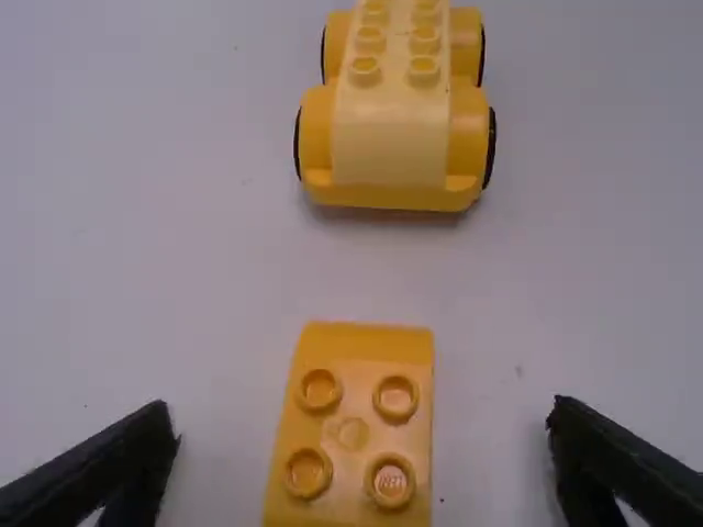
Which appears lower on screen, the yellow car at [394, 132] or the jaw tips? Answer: the jaw tips
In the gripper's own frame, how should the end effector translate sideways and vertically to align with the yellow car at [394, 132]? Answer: 9 mm to the right, 54 mm up
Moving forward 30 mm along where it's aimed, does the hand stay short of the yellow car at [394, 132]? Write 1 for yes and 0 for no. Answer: 1
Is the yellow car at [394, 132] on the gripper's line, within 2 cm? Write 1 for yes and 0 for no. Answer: 0
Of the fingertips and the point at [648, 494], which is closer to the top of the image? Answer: the fingertips
